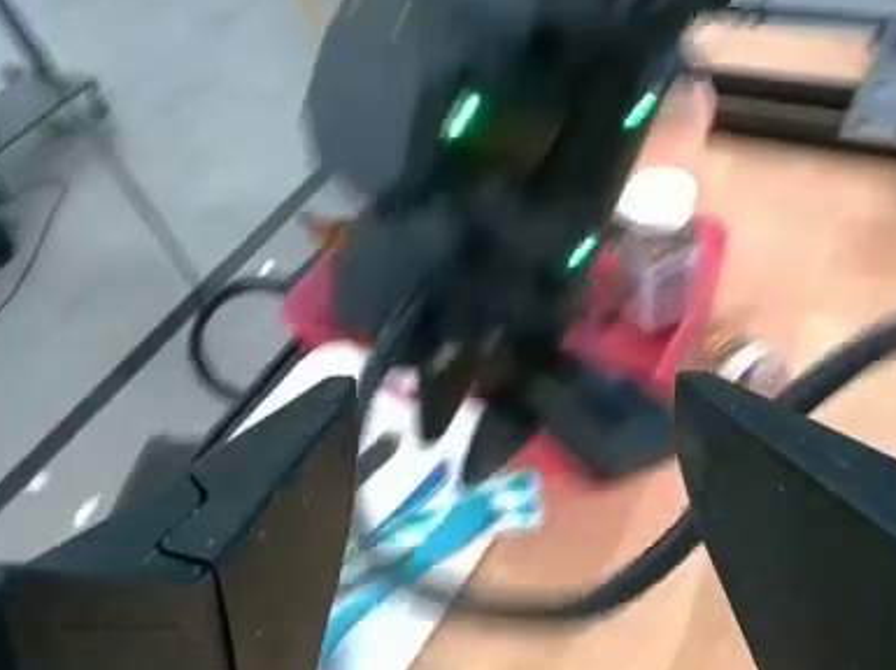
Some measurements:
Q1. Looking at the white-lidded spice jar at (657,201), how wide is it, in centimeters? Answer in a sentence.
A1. From the image, the width of the white-lidded spice jar at (657,201) is estimated at 4.7 cm.

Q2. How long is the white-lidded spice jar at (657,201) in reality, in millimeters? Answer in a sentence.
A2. In real life, the white-lidded spice jar at (657,201) is about 105 mm long.

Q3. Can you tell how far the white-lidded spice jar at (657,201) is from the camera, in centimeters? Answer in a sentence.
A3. The distance from the camera to the white-lidded spice jar at (657,201) is 44.8 cm.

